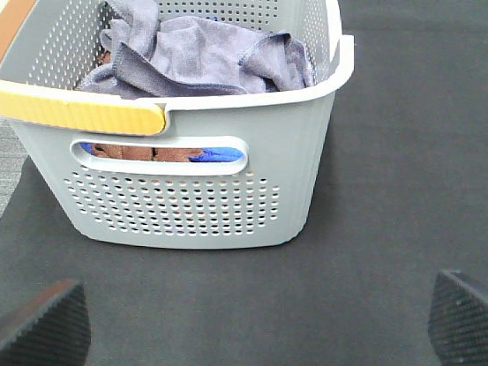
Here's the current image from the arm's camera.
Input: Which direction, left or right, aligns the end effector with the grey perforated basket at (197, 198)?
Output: left
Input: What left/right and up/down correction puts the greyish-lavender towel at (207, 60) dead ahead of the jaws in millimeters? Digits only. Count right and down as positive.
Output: [-50, -37]
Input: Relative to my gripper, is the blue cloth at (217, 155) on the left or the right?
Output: left
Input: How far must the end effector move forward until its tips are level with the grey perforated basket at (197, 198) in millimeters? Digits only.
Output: 217
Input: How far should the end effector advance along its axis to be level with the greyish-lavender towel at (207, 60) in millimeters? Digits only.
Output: 419
